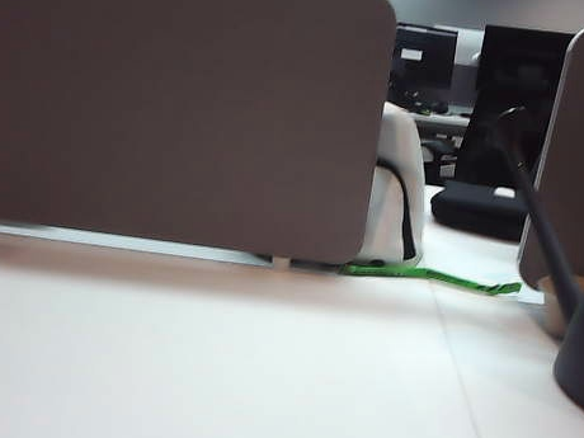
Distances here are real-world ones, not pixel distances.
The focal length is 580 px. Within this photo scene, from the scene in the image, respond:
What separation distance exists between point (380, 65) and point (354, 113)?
0.060 metres

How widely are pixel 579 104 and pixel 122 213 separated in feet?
1.857

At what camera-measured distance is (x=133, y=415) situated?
0.430m

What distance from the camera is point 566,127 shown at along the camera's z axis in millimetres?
668

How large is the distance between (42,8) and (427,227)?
681 millimetres

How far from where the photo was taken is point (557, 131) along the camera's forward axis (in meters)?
0.671

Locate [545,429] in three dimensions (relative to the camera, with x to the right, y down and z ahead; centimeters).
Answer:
(20.9, 17.4, 45.7)

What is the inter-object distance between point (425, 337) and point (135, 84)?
1.426 feet

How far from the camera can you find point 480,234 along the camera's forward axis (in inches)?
40.88

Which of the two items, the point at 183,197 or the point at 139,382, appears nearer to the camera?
the point at 139,382

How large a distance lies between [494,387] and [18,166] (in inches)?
23.67

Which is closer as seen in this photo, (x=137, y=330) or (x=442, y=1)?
(x=137, y=330)

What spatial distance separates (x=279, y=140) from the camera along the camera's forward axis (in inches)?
27.16

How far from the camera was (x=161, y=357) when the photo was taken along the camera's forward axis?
512 millimetres

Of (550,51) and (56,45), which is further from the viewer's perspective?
(550,51)

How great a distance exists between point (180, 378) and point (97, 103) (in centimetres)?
36.9

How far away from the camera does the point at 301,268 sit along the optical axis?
0.760m

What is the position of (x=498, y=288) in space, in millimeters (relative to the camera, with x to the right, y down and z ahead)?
(272, 92, 740)

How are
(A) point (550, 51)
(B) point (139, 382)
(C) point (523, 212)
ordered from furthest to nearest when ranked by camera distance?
(A) point (550, 51) → (C) point (523, 212) → (B) point (139, 382)

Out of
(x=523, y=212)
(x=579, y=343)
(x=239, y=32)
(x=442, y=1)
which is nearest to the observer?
(x=579, y=343)

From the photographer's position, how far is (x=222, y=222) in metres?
0.728

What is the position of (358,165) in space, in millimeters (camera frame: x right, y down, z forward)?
(80, -64, 688)

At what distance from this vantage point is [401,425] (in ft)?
1.457
